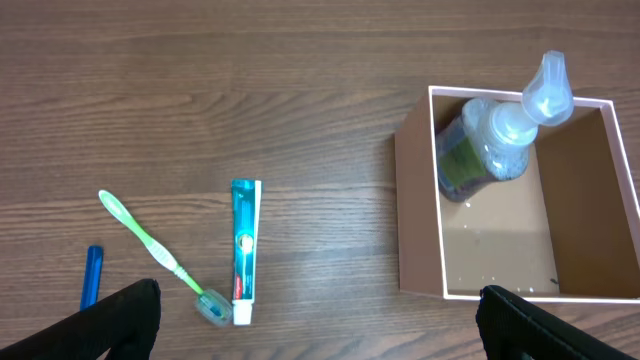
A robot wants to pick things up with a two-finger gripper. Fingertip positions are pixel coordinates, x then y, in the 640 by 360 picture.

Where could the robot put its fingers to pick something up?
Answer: [[134, 250], [159, 226]]

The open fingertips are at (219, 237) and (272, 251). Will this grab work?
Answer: Yes

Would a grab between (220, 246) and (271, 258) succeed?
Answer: Yes

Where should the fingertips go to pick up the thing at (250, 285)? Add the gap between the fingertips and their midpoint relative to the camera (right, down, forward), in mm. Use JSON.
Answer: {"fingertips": [[224, 244], [267, 252]], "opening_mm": 45, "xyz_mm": [-78, 70, 337]}

